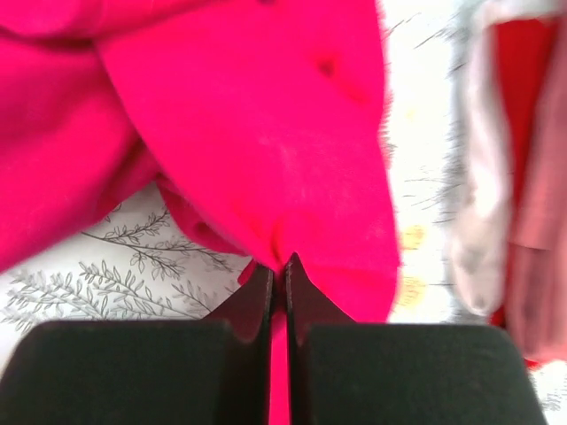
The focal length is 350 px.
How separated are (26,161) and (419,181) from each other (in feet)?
0.699

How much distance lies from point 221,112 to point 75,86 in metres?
0.063

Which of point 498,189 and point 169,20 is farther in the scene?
point 498,189

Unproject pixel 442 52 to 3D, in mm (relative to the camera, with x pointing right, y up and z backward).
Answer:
(102, 105, -221)

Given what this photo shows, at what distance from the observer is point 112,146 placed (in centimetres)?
15.3

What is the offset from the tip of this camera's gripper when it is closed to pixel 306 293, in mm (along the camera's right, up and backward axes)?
(8, -2, 52)

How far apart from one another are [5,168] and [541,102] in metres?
0.258

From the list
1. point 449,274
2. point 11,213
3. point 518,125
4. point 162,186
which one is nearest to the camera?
point 11,213

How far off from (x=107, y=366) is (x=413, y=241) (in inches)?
8.87

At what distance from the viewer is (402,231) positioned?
22.8 centimetres

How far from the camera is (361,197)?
178mm

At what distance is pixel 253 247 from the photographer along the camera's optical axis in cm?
13.3

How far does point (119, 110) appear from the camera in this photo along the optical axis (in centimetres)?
15.5

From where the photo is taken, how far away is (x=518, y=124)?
19.4 centimetres

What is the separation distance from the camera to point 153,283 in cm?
17.8

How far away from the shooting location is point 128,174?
0.162m

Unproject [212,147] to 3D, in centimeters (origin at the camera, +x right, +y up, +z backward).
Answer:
(-3.1, 3.0, -15.0)

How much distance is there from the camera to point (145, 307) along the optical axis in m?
0.178

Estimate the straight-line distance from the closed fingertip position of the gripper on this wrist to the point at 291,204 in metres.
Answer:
0.025

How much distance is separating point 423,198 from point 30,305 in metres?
0.229

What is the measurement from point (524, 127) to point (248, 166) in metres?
0.157

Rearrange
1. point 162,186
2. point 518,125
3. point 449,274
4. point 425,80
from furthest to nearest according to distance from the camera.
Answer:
point 449,274 → point 425,80 → point 518,125 → point 162,186

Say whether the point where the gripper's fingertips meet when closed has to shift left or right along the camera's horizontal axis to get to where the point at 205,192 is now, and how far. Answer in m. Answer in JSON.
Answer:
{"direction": "left", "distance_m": 0.032}

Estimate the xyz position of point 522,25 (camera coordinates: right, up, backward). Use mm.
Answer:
(129, 103, -186)

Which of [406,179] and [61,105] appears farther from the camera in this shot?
[406,179]

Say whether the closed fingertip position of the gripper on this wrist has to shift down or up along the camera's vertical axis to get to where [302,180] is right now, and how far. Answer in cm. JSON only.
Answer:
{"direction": "up", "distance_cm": 3.6}
